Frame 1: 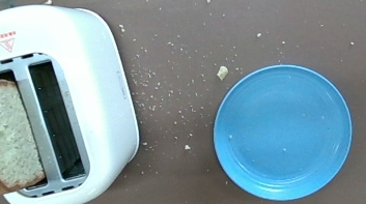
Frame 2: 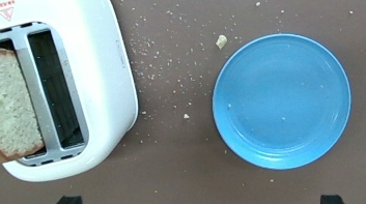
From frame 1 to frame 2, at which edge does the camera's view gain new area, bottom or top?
bottom
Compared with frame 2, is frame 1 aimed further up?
yes
